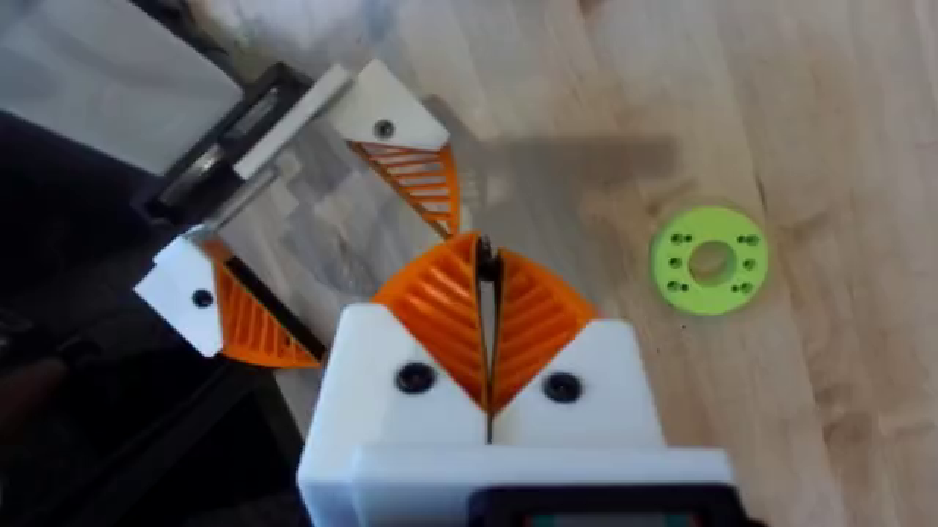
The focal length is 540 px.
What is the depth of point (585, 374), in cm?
14.7
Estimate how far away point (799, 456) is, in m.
0.472
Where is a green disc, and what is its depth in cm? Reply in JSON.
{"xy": [708, 246], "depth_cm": 43.0}
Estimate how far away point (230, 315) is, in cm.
28.2
